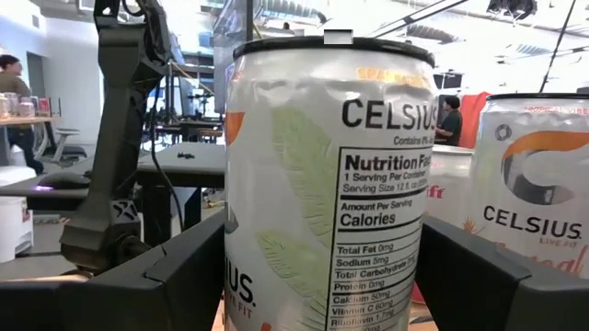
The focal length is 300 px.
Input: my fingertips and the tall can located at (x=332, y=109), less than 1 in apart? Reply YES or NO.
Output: NO
